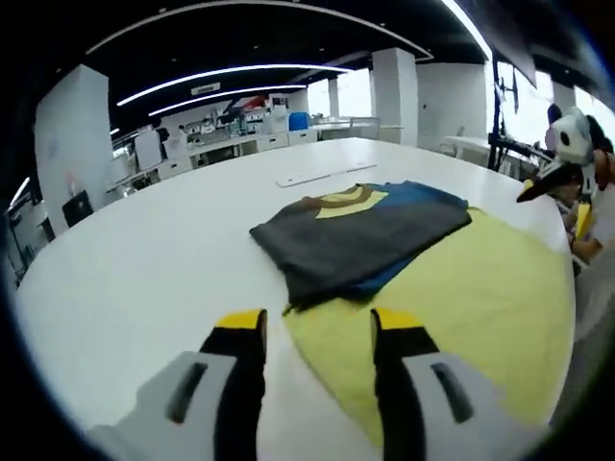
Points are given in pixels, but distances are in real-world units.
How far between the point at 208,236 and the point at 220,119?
5838 millimetres

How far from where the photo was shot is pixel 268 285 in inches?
7.75

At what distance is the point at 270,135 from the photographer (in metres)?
2.160

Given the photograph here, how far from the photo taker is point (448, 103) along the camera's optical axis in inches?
122.30

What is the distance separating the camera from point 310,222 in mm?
287

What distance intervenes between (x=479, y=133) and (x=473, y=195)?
4316 millimetres

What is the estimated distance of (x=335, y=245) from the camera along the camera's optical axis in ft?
0.771

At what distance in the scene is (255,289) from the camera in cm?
19.3

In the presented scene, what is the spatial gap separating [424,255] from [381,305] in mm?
90

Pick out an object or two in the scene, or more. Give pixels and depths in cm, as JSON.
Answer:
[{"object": "folded garment", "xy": [360, 235], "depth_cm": 24.8}, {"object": "large white round table", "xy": [144, 259], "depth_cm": 24.1}, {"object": "pale yellow template", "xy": [471, 307], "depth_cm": 13.6}]

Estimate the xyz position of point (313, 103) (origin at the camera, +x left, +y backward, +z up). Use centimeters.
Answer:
(8.4, -583.0, 409.9)

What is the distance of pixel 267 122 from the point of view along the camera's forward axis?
2.262 meters

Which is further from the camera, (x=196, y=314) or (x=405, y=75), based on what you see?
(x=405, y=75)

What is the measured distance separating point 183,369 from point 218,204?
15.86 inches

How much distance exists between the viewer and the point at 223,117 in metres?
4.643

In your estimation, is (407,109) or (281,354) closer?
(281,354)

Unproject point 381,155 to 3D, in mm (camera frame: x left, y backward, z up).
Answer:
(-237, -684, 263)

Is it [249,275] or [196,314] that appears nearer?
[196,314]
